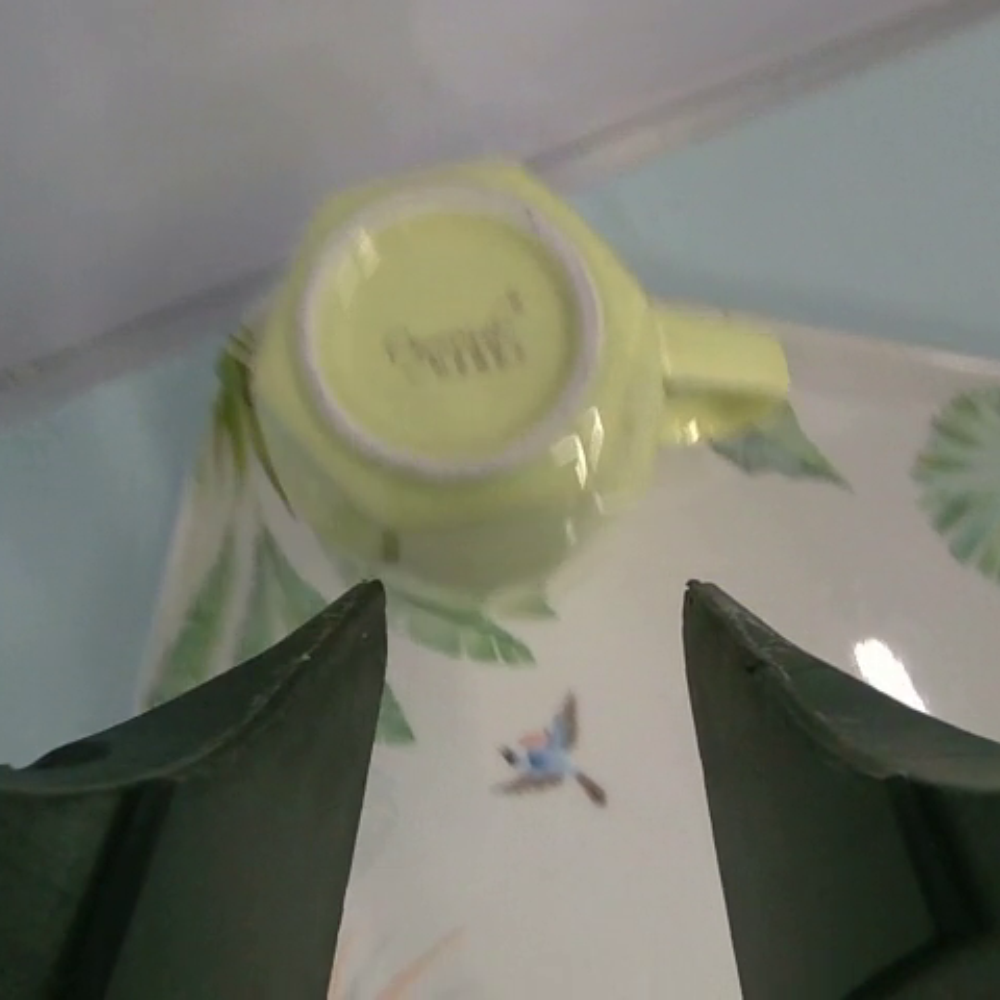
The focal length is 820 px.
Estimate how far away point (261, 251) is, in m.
0.235
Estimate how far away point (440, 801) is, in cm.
22.1
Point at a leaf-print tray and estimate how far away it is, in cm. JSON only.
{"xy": [965, 530], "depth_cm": 23.9}
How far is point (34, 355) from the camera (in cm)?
23.2
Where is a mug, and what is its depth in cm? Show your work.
Location: (469, 384)
Edges: (371, 572), (597, 236)
Apparent size = √((597 − 371)² + (572 − 236)²) = 405 px
Actual size ≈ 6.5 cm
Depth = focal length × actual size / apparent size = 820 × 6.5 / 405 = 13.2 cm
